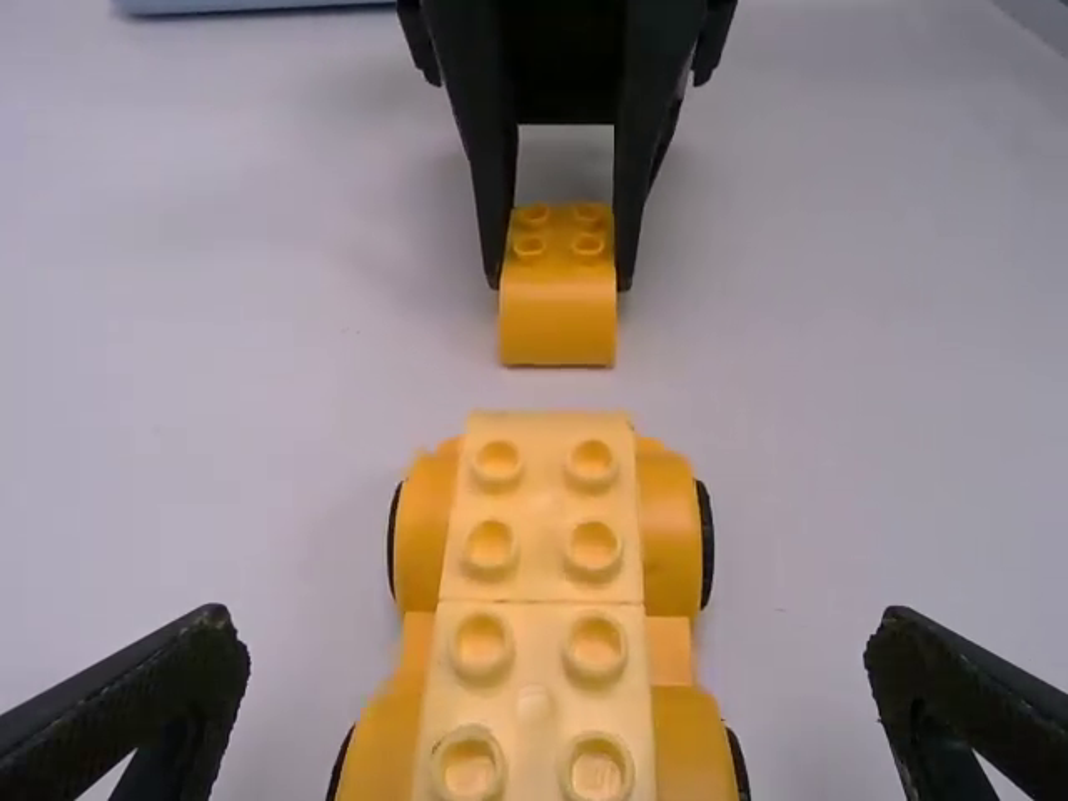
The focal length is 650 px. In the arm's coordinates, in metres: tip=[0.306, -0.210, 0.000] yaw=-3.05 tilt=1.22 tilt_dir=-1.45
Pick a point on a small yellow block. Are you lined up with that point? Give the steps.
Small yellow block: at (558, 274)
Where the gripper would land if lowered straight down: (551, 643)
Gap right in the picture ≈ 0.002 m
Gap up in the picture ≈ 0.106 m
Picture right, in the arm's axes = (cos(yaw), sin(yaw)) = (cos(-3.05), sin(-3.05)) = (-0.996, -0.091)
Picture up, in the arm's axes = (-sin(yaw), cos(yaw)) = (0.091, -0.996)
Move = gap right × picture right + gap up × picture up = 0.002 × (-0.996, -0.091) + 0.106 × (0.091, -0.996) = (0.008, -0.106) m
Goal = tip + move = (0.306, -0.210) + (0.008, -0.106) = (0.314, -0.316) m
Length of the move = √(0.008² + (-0.106)²) = 0.106 m
Lined up (within 0.02 m)? 0.106 ≥ 0.02, so no
